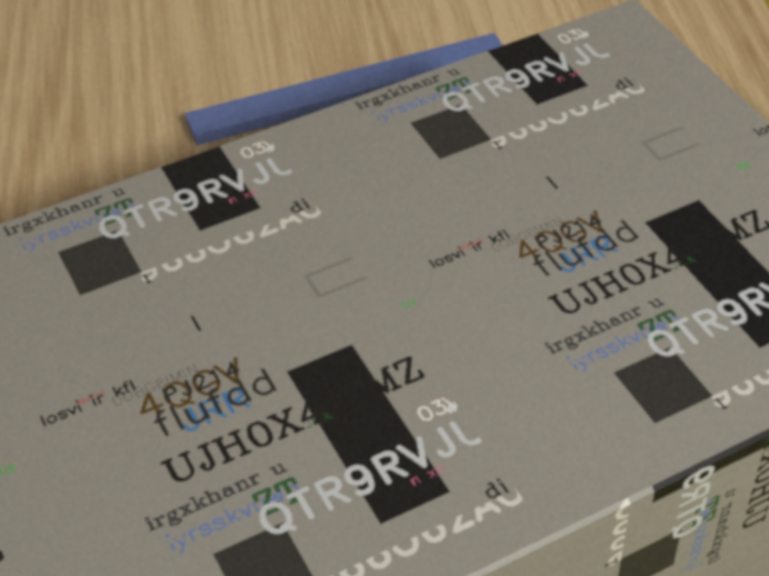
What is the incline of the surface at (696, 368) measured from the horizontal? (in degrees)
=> 0
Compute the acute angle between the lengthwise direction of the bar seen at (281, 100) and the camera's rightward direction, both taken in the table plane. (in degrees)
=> 21
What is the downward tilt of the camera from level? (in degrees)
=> 48
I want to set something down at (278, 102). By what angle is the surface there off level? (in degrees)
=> 0
